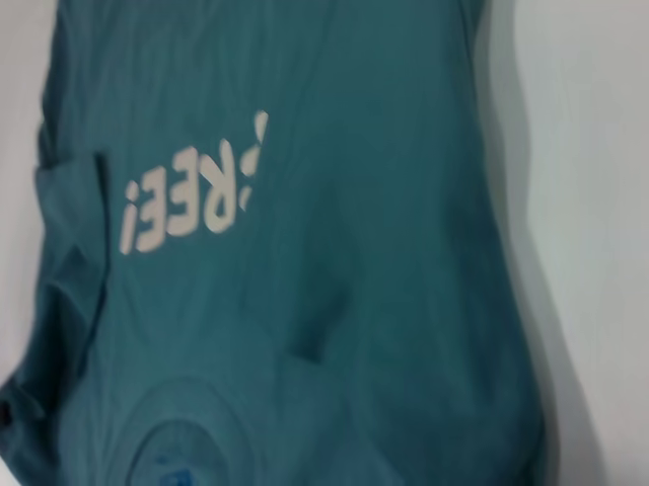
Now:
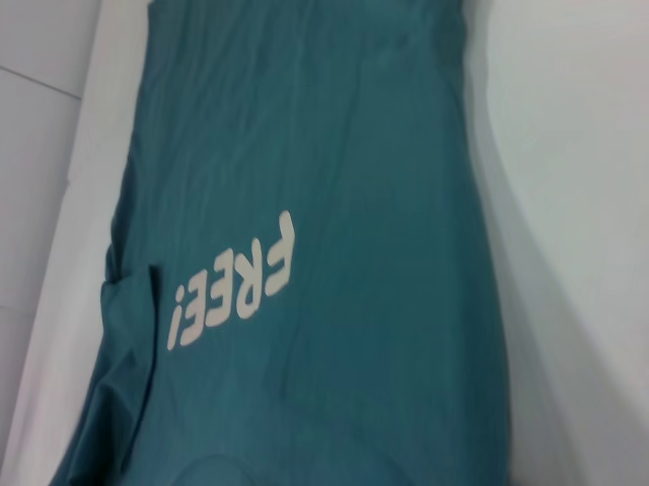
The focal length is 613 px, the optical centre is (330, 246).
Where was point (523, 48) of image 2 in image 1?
[597, 35]
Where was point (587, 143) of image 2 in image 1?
out of view
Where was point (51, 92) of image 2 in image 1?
out of view
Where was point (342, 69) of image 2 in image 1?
out of view
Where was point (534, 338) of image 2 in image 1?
[587, 427]
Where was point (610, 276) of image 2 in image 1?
out of view
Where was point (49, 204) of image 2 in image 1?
out of view
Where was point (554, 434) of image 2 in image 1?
out of view
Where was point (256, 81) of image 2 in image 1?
out of view
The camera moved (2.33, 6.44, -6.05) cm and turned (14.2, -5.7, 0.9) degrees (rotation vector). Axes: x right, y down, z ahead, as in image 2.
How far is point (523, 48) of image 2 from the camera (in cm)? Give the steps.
Same point in image 1: (597, 35)
Lens distortion: small
With the camera's turn undone = (597, 35) rotated by (-14.2, 5.7, -0.9) degrees = (654, 184)
Parallax in y = 184 - 48 = 136 px
Pixels from centre = 184 - 246 = -62 px
Depth = (focal length * move down - pixels from centre * move ahead) / parallax = (613 * 6.44 - (-62) * (-6.05)) / 136 = (3947.72 - 375.1) / 136 = 3572.62 / 136 = 26.3 cm
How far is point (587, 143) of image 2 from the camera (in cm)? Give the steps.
Same point in image 1: out of view, so can't triangulate
Estimated depth ~ 22.4 cm
